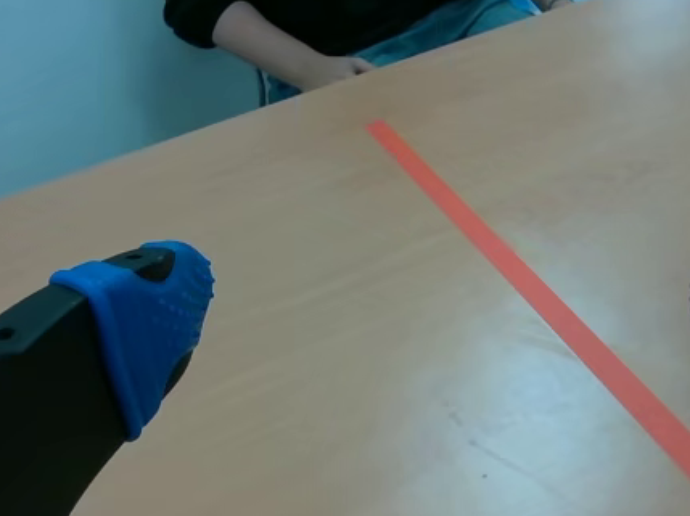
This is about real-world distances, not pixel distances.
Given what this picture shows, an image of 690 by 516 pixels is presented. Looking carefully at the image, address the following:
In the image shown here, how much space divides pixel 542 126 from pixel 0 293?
18.66 inches

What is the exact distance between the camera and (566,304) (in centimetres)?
41.4

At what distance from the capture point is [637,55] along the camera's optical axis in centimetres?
62.7

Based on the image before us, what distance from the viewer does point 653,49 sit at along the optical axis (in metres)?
0.630

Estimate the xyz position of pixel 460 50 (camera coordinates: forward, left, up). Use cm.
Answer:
(68.6, -12.9, 23.1)

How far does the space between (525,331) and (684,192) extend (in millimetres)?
190

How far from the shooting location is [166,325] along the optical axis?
0.104 meters

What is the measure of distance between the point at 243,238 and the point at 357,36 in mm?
537

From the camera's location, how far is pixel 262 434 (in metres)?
0.385

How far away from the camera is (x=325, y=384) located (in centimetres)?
40.3

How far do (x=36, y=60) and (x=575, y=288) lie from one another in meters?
0.839

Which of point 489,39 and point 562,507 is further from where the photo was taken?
point 489,39

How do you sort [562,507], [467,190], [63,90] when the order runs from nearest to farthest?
[562,507]
[467,190]
[63,90]

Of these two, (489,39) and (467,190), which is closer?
(467,190)

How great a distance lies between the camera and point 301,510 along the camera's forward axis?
1.143 feet

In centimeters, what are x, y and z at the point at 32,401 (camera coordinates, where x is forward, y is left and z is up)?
(7.8, 3.7, -1.7)

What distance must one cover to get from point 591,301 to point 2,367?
0.396 metres

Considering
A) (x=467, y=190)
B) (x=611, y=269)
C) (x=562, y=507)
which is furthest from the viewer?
(x=467, y=190)

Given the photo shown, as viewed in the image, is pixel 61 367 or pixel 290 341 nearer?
pixel 61 367

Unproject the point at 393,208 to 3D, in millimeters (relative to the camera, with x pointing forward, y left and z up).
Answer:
(514, -40, 41)

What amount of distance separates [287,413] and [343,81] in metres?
0.399

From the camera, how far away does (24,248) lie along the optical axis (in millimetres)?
554

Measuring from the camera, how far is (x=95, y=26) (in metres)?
0.954
